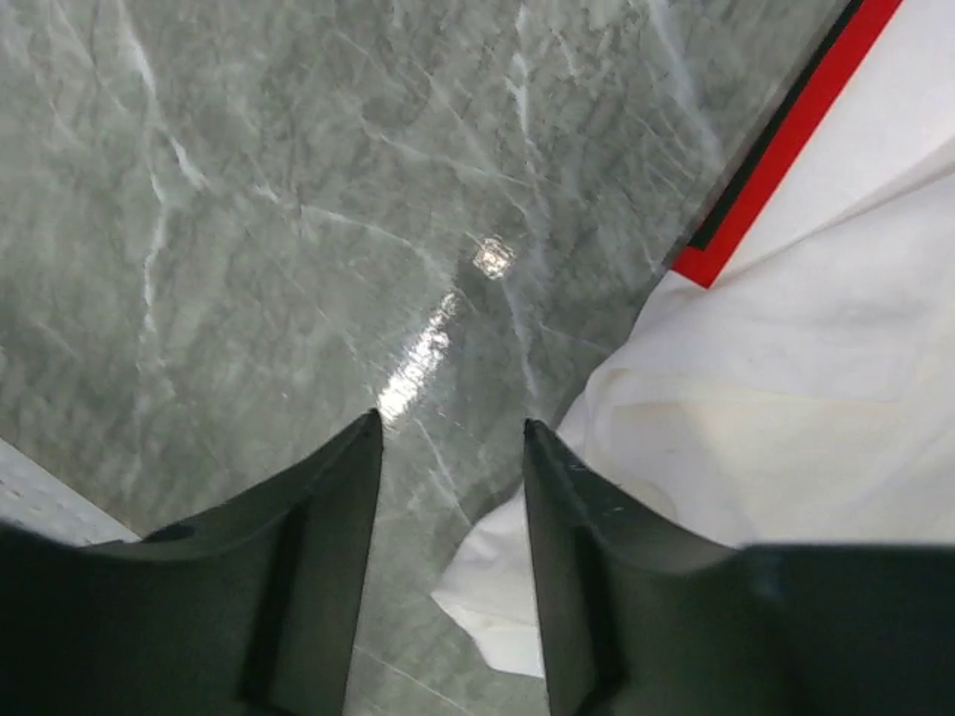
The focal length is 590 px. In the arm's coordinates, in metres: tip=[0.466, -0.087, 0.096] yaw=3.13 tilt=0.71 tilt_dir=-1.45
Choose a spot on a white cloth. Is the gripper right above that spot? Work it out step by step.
White cloth: pixel (773, 406)
Going straight down, the gripper lands at: (487, 370)
Offset right in the image ≈ 0.103 m
Offset up in the image ≈ -0.007 m
Image right, in the arm's axes = (cos(yaw), sin(yaw)) = (cos(3.13), sin(3.13)) = (-1.000, 0.012)
Image up, in the arm's axes = (-sin(yaw), cos(yaw)) = (-0.012, -1.000)
Move = offset right × image right + offset up × image up = 0.103 × (-1.000, 0.012) + (-0.007) × (-0.012, -1.000) = (-0.103, 0.008) m
Goal = tip + move = (0.466, -0.087) + (-0.103, 0.008) = (0.363, -0.079) m
Length of the move = √((-0.103)² + 0.008²) = 0.103 m
Lined up (within 0.02 m)? 0.103 ≥ 0.02, so no
